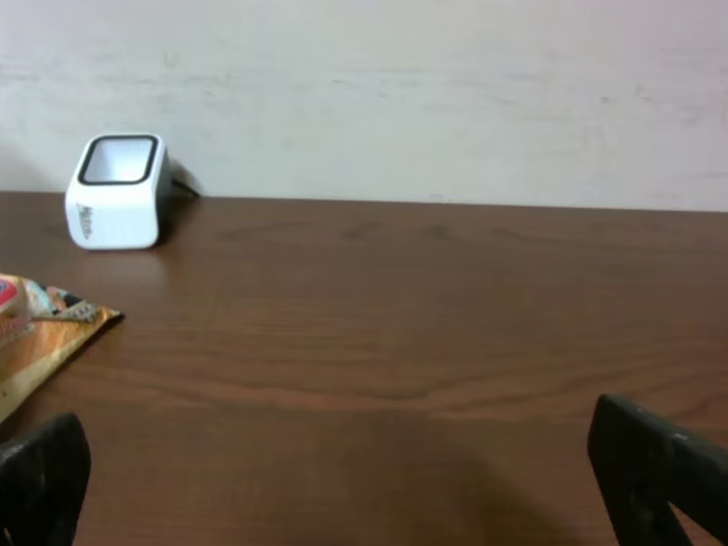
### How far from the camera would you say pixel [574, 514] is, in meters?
~0.266 m.

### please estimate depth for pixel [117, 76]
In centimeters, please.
~52.9 cm.

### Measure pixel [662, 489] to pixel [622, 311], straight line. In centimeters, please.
~39.2 cm.

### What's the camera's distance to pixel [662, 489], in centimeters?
~7.9 cm.

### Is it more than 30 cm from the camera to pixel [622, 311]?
Yes.

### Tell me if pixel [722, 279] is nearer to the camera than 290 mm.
No.

